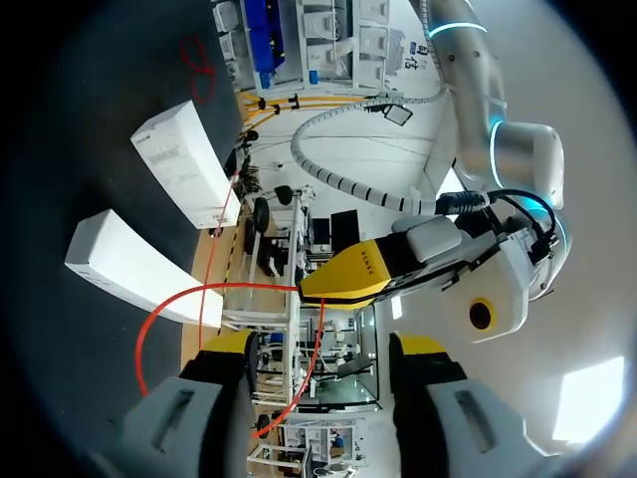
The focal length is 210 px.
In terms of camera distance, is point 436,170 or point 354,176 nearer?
point 436,170

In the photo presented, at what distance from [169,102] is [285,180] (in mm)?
2912

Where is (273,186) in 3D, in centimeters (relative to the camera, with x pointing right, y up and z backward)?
(-80.4, 90.2, -318.3)

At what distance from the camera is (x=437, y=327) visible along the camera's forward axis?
2.678 m

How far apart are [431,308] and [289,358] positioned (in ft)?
8.172

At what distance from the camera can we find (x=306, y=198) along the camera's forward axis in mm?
2525

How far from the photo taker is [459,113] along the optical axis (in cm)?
20.9

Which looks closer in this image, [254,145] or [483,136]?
[483,136]

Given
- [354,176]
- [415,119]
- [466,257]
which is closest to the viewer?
[466,257]

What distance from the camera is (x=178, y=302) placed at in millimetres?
227

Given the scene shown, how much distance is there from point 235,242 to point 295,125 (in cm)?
157.2

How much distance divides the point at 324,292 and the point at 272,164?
117.96 inches

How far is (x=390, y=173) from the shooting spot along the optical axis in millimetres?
3070

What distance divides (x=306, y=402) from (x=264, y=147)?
2.856 meters

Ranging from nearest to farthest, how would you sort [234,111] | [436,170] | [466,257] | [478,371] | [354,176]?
1. [466,257]
2. [234,111]
3. [478,371]
4. [436,170]
5. [354,176]

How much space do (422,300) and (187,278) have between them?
3709 millimetres

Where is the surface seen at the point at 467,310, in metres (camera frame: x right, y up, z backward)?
(0.114, -0.053, -0.133)

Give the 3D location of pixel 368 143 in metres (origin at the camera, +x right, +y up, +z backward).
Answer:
(0.603, 1.339, -2.556)

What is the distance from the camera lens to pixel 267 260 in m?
3.088

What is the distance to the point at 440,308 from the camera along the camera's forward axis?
2.661 m

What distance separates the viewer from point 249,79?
1.528 meters

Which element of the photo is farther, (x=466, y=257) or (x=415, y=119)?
(x=415, y=119)

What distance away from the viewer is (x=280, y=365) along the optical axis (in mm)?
2785
